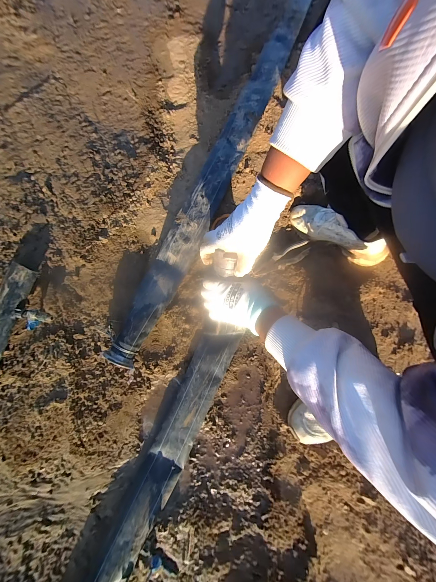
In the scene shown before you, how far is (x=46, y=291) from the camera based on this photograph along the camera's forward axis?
617mm

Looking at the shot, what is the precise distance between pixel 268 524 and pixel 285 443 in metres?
0.182

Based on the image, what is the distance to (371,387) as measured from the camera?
23.6 centimetres

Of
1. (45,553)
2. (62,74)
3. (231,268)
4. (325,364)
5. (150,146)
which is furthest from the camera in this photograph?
(62,74)

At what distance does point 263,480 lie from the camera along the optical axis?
0.556 m

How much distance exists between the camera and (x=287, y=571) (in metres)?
0.531

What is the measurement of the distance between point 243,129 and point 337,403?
0.785 meters

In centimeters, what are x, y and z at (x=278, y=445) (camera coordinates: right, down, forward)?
(15.4, 39.1, 57.0)

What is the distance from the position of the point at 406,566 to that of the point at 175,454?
0.611 m

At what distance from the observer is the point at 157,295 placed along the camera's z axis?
58.7 centimetres

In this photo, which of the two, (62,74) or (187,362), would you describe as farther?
(62,74)

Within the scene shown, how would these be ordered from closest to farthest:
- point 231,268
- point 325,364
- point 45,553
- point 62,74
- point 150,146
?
point 325,364
point 231,268
point 45,553
point 150,146
point 62,74

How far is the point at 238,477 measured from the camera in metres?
0.560

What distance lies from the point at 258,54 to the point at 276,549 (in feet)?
4.986

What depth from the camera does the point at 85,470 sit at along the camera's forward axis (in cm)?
54.0

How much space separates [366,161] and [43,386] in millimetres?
805

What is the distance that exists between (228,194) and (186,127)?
0.315m

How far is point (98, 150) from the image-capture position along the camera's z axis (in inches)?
28.76

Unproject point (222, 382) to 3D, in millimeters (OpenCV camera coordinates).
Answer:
(11, 240, 593)

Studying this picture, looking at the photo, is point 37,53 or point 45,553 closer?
point 45,553

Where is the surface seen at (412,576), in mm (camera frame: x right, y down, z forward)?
(466, 680, 537)

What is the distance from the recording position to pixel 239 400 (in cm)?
59.4

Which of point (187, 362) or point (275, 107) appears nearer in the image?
point (187, 362)
